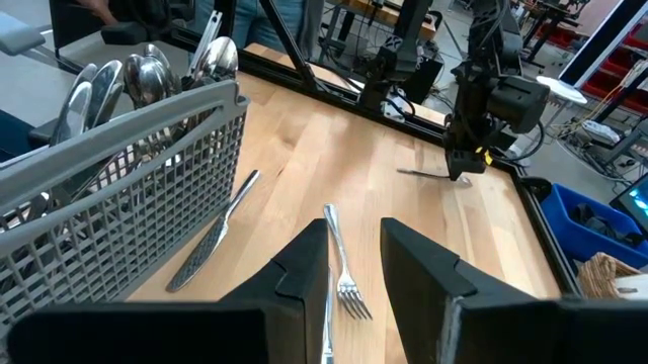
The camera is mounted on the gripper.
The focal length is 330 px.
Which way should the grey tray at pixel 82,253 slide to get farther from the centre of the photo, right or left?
left
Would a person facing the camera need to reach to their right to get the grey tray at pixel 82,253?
yes
